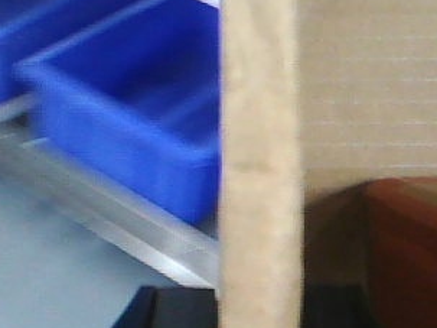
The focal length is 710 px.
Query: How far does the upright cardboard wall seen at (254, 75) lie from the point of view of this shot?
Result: 82 mm
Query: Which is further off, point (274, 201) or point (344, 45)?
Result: Point (344, 45)
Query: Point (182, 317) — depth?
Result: 99 mm
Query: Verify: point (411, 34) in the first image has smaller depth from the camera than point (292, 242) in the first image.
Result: No
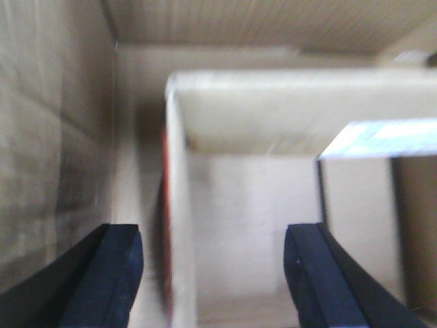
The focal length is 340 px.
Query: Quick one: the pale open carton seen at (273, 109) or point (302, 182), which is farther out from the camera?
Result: Point (302, 182)
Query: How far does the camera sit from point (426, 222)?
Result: 277 mm
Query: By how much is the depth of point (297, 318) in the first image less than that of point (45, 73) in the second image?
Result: 45 mm
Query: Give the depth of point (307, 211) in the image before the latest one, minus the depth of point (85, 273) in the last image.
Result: 169 mm
